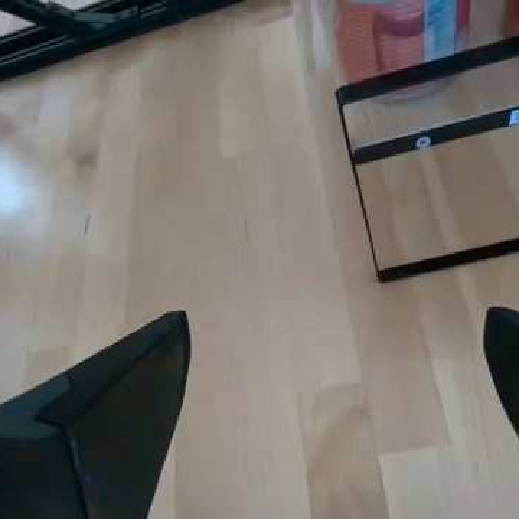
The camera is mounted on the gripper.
What side-to-side motion aligns the claw with the red can seen at (397, 33)? Reply in plain English.
Something like 3.5 centimetres to the right.
How much should the hand move up or down, in its own frame, to line up with the red can seen at (397, 33)? Reply in plain English.
A correction of 7.6 centimetres up.
Robot self-check: advance 9 centimetres in gripper direction; still short of the red can seen at (397, 33)?
Yes
